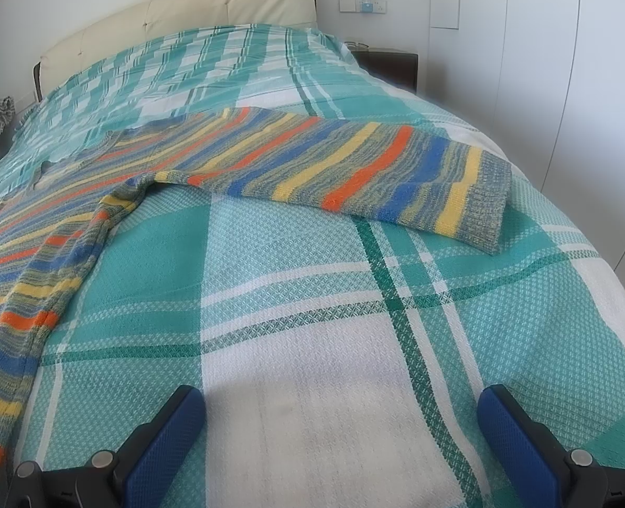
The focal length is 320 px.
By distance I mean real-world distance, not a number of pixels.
distance the point at (x=301, y=336) to the point at (x=108, y=296): 10.5 cm
depth to the point at (x=451, y=455): 7.6 cm
the point at (x=301, y=336) distance from viewpoint: 11.3 cm
further back: the point at (x=189, y=437) or the point at (x=290, y=218): the point at (x=290, y=218)
the point at (x=108, y=296) depth (from camera): 14.1 cm
the point at (x=120, y=428) range from camera: 9.0 cm
viewer distance to the point at (x=540, y=298): 11.4 cm
